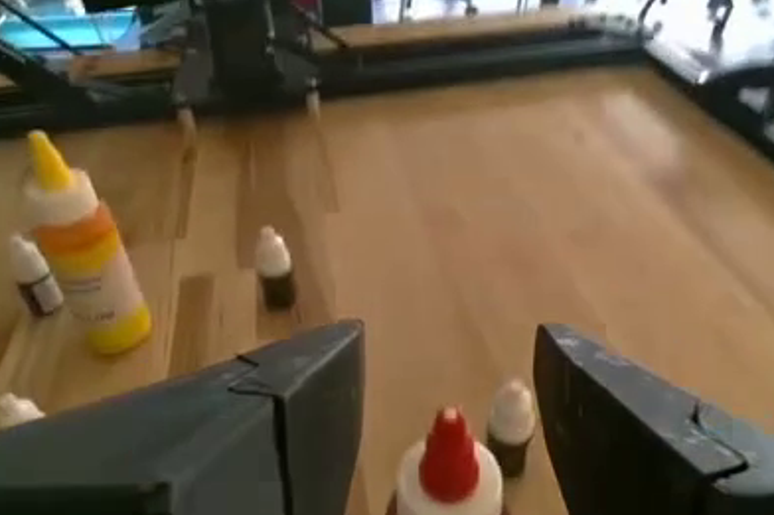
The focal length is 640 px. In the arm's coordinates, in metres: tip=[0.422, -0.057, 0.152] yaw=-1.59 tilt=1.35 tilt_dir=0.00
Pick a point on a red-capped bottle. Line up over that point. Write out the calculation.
Red-capped bottle: pixel (447, 486)
Spot straight below the gripper: below the picture
Error right in the picture ≈ -0.003 m
Error up in the picture ≈ 0.015 m
Picture right, in the arm's axes = (cos(yaw), sin(yaw)) = (cos(-1.59), sin(-1.59)) = (-0.019, -1.000)
Picture up, in the arm's axes = (-sin(yaw), cos(yaw)) = (1.000, -0.019)
Move = error right × picture right + error up × picture up = -0.003 × (-0.019, -1.000) + 0.015 × (1.000, -0.019) = (0.015, 0.003) m
Goal = tip + move = (0.422, -0.057) + (0.015, 0.003) = (0.437, -0.054) m
Distance to move = √(0.015² + 0.003²) = 0.015 m
Lined up before the move (within 0.02 m)? 0.015 < 0.02, so yes
